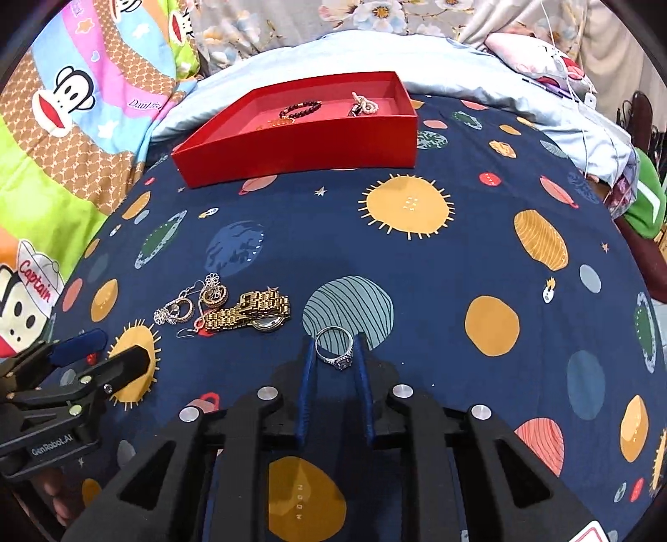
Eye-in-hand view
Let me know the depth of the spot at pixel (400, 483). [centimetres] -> roughly 8.7 centimetres
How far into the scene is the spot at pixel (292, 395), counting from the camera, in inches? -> roughly 3.1 inches
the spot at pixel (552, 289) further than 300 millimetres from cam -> no
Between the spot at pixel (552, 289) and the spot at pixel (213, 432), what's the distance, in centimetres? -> roughly 19.2 centimetres
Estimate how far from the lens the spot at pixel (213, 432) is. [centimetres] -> roughly 6.3 centimetres
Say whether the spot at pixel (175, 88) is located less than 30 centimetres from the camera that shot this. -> no
